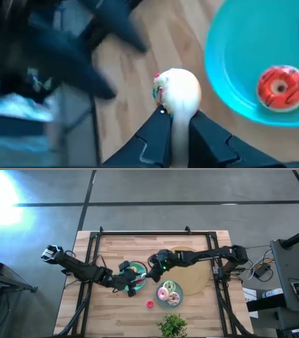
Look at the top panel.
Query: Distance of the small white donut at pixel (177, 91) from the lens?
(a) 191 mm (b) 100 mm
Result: (b) 100 mm
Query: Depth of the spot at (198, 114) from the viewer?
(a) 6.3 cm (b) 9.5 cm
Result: (b) 9.5 cm
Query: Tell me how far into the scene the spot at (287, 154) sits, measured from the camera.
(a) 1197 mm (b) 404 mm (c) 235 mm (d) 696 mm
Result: (c) 235 mm
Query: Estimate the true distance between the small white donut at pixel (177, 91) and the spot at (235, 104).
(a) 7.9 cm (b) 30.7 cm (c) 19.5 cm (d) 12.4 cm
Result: (c) 19.5 cm
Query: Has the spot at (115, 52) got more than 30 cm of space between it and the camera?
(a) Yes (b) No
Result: (a) Yes
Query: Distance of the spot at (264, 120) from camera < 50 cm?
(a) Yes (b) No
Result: (a) Yes
